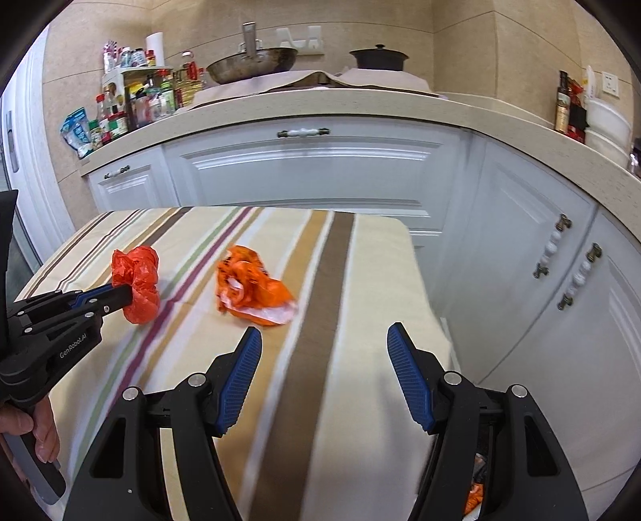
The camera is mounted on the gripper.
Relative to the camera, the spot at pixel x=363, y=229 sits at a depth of 0.308 metres.
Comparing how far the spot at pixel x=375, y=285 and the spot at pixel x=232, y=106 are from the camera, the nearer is the spot at pixel x=375, y=285.
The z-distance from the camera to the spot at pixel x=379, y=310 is 0.204 metres.
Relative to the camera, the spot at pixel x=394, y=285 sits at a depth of 0.228 metres.
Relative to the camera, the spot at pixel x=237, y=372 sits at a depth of 0.083 metres.
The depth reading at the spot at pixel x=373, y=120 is 0.476 metres.
